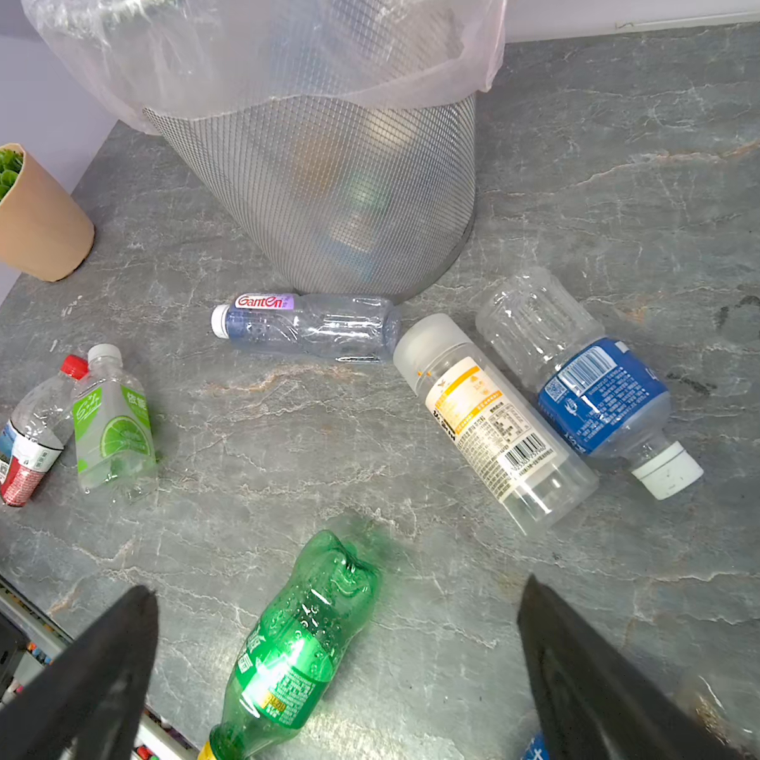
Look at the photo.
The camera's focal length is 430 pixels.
Is the blue label near (x=603, y=386)'s center x pixel coordinate greater than the green bottle near (x=295, y=647)'s?
A: yes
B: no
A
To increase the gap between the green bottle near (x=295, y=647) and the blue label near (x=603, y=386) by moving only the green bottle near (x=295, y=647), do I sweep it right or left in the image?
A: right
B: left
B
